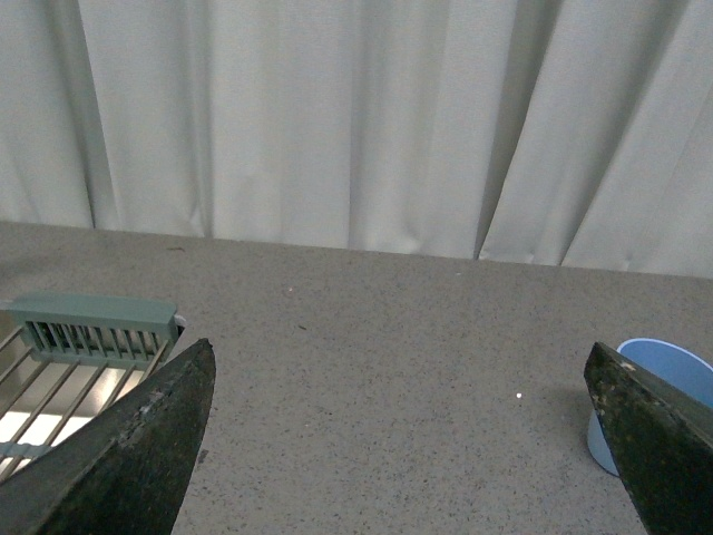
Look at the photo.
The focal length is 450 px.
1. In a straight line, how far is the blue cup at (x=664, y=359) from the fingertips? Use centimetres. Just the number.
36.8
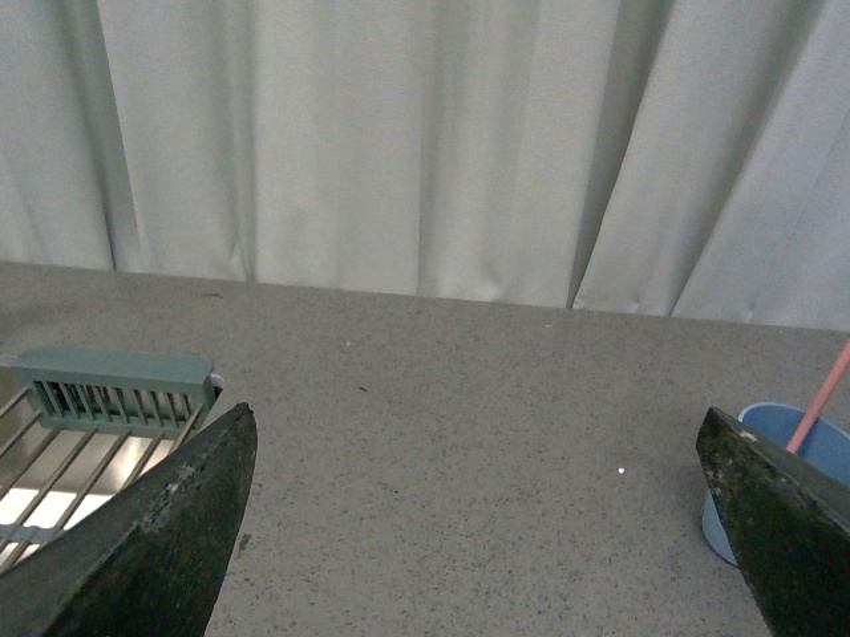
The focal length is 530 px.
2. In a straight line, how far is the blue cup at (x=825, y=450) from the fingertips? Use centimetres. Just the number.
37.6
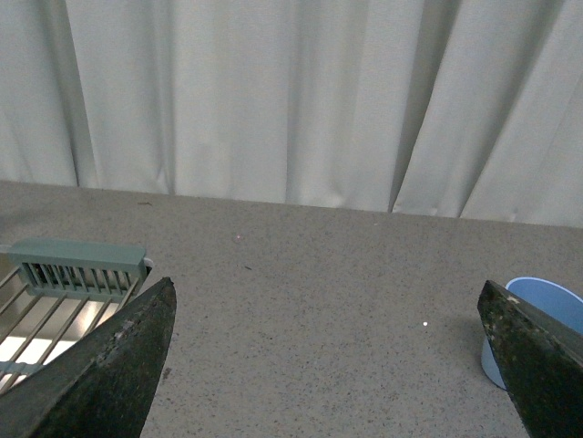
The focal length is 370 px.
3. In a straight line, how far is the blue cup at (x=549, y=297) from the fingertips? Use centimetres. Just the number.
37.1
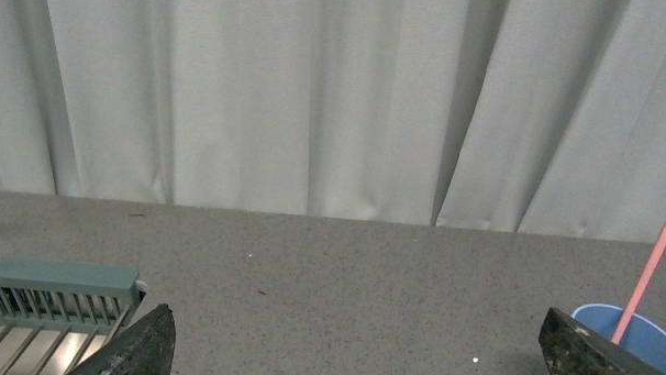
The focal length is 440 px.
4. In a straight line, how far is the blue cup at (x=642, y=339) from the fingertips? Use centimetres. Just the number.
37.4
